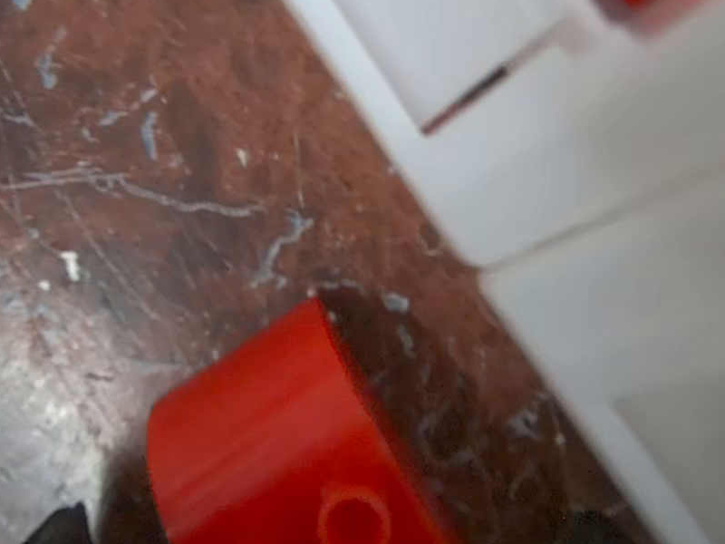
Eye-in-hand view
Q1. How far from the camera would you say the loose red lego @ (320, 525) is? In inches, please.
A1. 3.2 in.

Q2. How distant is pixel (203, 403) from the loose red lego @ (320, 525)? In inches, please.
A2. 1.0 in.

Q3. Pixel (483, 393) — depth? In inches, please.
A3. 4.1 in.

